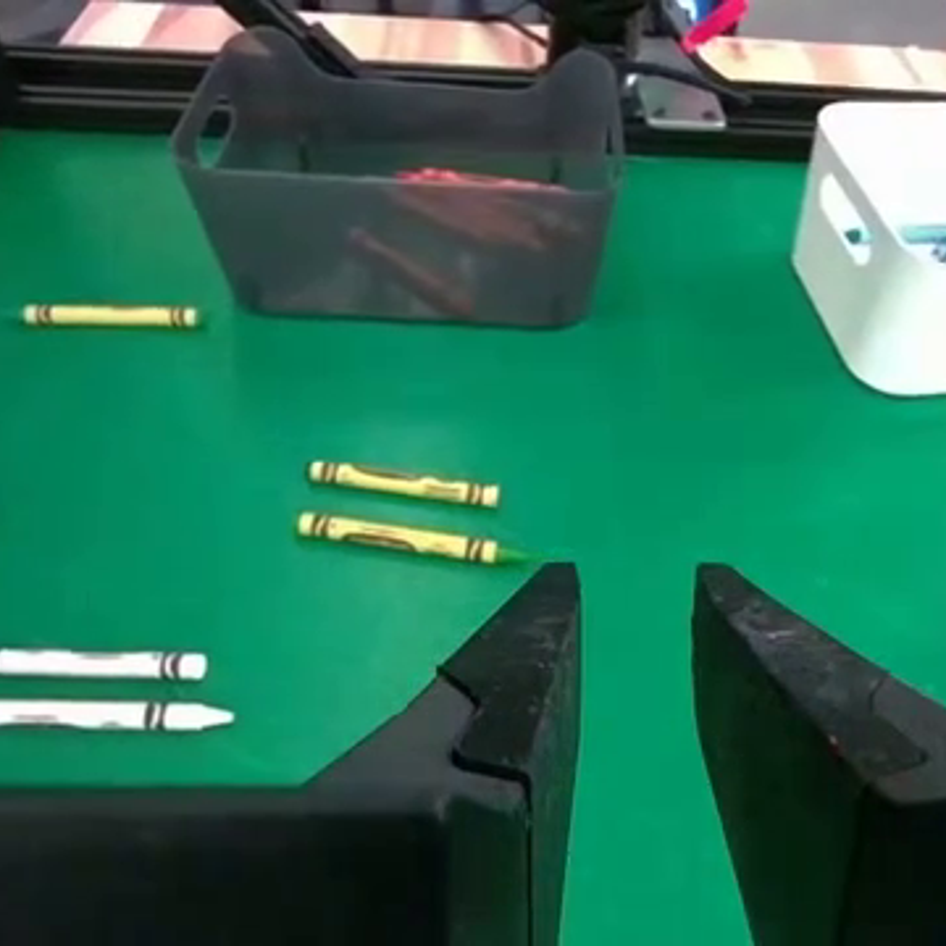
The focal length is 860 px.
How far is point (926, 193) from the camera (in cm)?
46.4
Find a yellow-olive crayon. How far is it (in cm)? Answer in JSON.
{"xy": [345, 474], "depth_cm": 34.8}
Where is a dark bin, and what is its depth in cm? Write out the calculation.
Pixel: (403, 198)
Endpoints: (180, 165), (612, 195)
Span in pixels = √((612 − 180)² + (195 − 165)²) = 433 px
True span ≈ 17.9 cm
Depth = focal length × true span / span in pixels = 860 × 17.9 / 433 = 35.6 cm
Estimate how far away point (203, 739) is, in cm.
27.7
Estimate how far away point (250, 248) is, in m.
0.379
